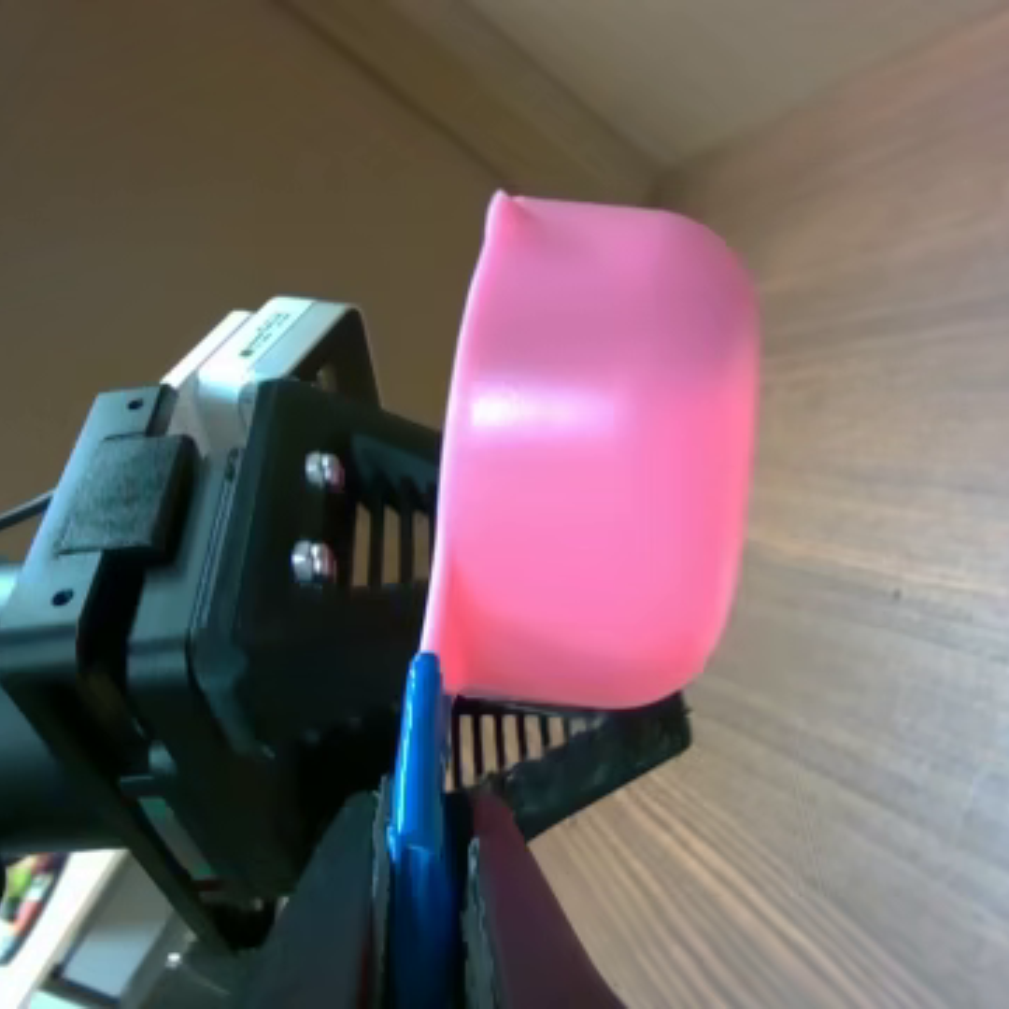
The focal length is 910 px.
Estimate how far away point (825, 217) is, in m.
0.60
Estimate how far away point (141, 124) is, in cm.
81.9
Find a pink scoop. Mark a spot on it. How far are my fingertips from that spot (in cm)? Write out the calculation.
Where the fingertips would meet: pixel (423, 836), depth ≈ 9.5 cm
Pink scoop: pixel (606, 368), depth ≈ 10.7 cm
Forward = object depth − fingertip depth = 10.7 − 9.5 = 1.2 cm
Right of the fingertips ≈ 2.2 cm
Down from the fingertips ≈ -5.1 cm
Distance = √(forward² + right² + down²) = √(1.2² + 2.2² + (-5.1)²) = 5.7 cm
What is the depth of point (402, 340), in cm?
89.1
